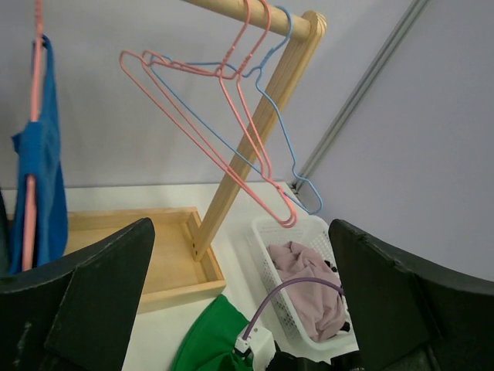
- How far is the blue cloth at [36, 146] laterally from where the fingertips are? Use centimetres. Round it.
= left 18
- Please say if the rod at [279, 15] is on the left or right of the tool.
= right
- Compute the distance along the gripper's forward axis from the finger tips to the blue cloth. Use centimetres. Round it.
= 11
